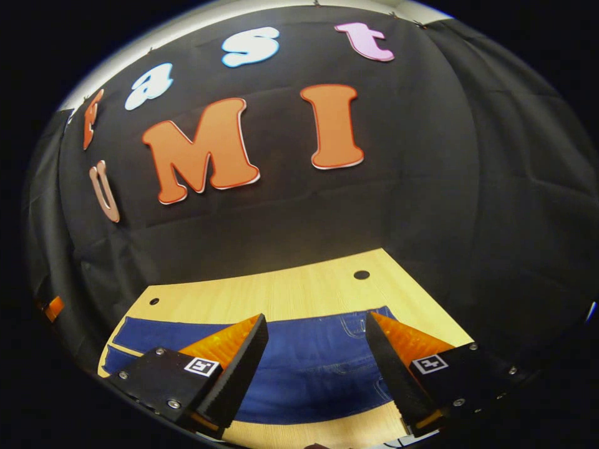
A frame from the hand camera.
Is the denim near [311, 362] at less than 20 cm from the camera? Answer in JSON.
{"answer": false}
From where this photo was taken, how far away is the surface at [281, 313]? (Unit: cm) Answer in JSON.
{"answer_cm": 50.4}
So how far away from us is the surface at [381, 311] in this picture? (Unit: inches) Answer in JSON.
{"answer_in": 16.9}
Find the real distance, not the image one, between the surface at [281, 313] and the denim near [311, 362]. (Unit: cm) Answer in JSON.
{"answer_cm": 20.6}
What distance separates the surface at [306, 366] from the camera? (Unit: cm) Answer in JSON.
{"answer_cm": 30.2}
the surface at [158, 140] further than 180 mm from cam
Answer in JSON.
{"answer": true}
